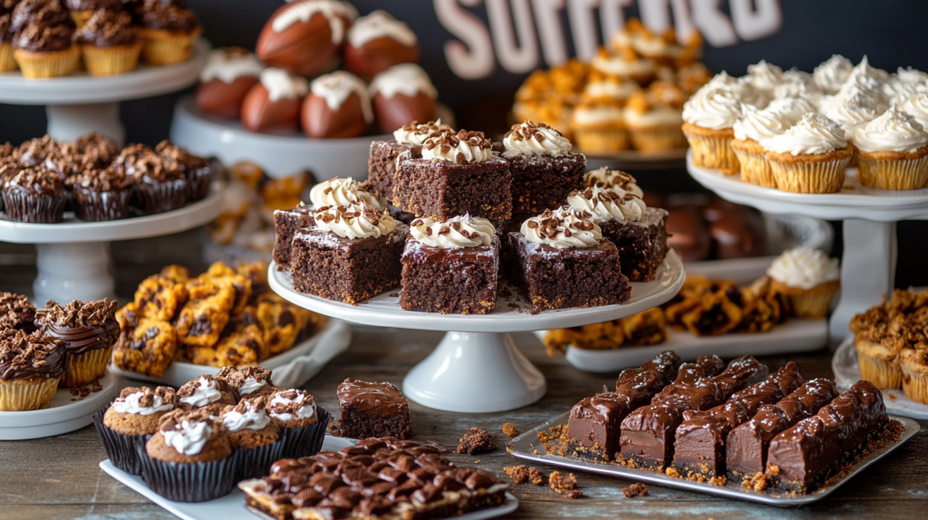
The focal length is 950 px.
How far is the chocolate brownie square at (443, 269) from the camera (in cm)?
260.5
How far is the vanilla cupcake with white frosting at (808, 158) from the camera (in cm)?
288.5
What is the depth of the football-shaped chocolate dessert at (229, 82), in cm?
413.3
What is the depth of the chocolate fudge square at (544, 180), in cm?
288.5
